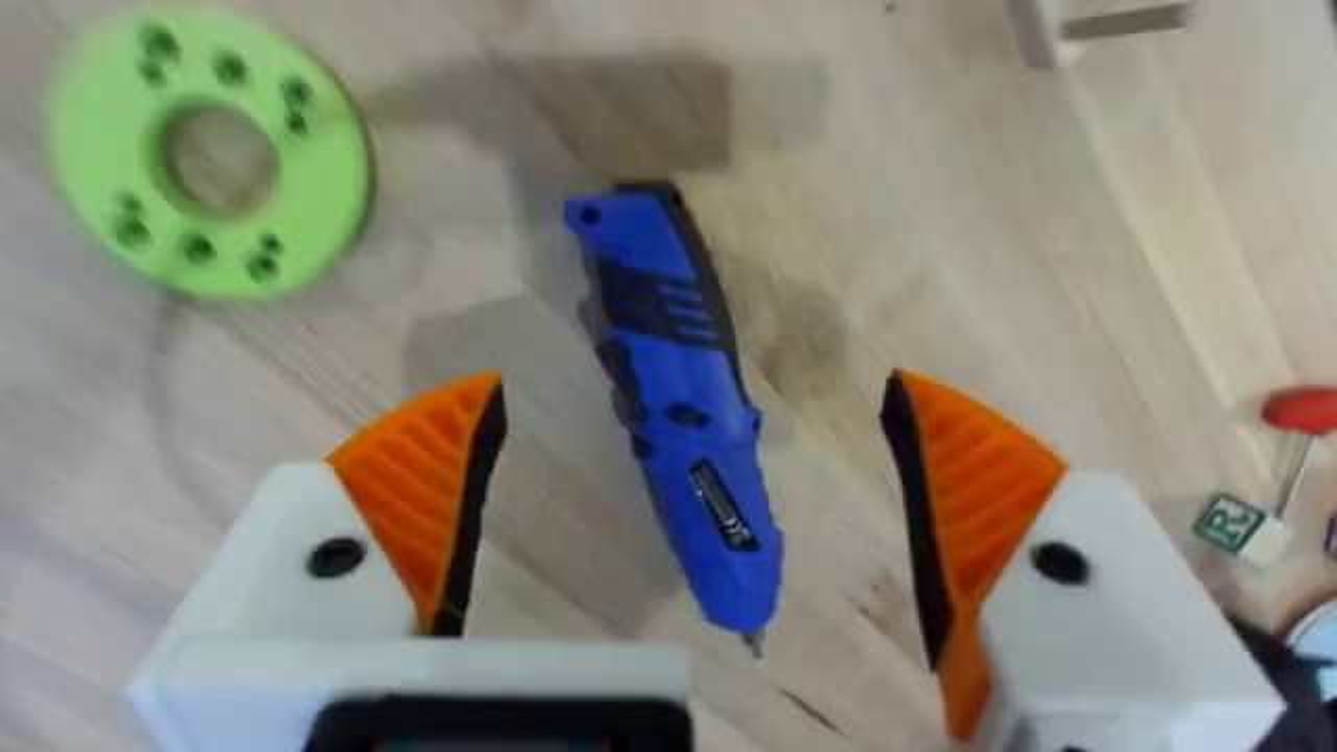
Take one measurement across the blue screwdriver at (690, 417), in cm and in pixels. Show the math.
True size ≈ 4.9 cm
Opposite edges: (630, 435), (748, 400)
Apparent size = √((748 − 630)² + (435 − 400)²) = 123 px
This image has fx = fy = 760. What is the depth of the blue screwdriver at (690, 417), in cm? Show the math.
Distance = focal length × true size ÷ apparent size = 760 × 4.9 ÷ 123 = 30.3 cm
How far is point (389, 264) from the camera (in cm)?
28.7
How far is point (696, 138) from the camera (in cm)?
30.4
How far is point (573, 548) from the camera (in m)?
0.349
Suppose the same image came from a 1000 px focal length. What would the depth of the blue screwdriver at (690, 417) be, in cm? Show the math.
Distance = focal length × true size ÷ apparent size = 1000 × 4.9 ÷ 123 = 39.8 cm
